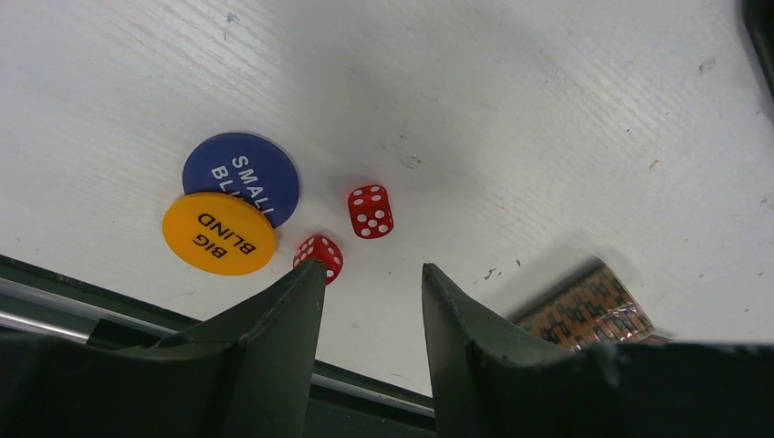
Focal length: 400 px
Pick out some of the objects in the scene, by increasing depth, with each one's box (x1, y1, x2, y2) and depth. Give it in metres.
1. blue round poker button: [183, 132, 300, 228]; 0.162 m
2. red die: [348, 185, 393, 239]; 0.167 m
3. yellow round poker button: [162, 193, 276, 276]; 0.174 m
4. brown patterned box: [516, 266, 654, 350]; 0.198 m

